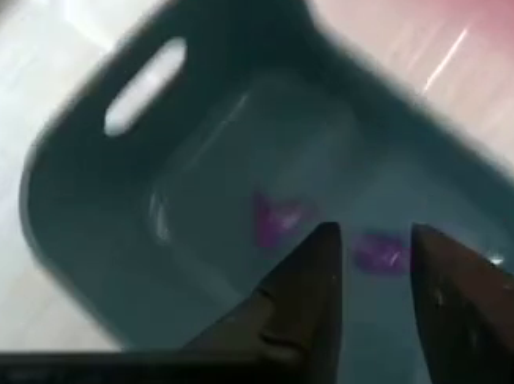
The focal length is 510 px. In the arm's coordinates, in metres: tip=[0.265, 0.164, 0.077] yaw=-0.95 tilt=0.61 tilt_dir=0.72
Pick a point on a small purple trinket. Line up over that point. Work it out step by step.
Small purple trinket: pixel (380, 252)
Going straight down, the gripper lands at: (376, 263)
Gap right in the image ~ 0.002 m
Gap up in the image ~ 0.004 m
Image right, in the arm's axes = (cos(yaw), sin(yaw)) = (cos(-0.95), sin(-0.95)) = (0.582, -0.813)
Image up, in the arm's axes = (-sin(yaw), cos(yaw)) = (0.813, 0.582)
Move = gap right * image right + gap up * image up = 0.002 * (0.582, -0.813) + 0.004 * (0.813, 0.582) = (0.004, 0.001) m
Target = tip + move = (0.265, 0.164) + (0.004, 0.001) = (0.269, 0.165) m
Distance to move = sqrt(0.004**2 + 0.001**2) = 0.004 m
Already lined up (within 0.02 m)? 0.004 < 0.02, so yes
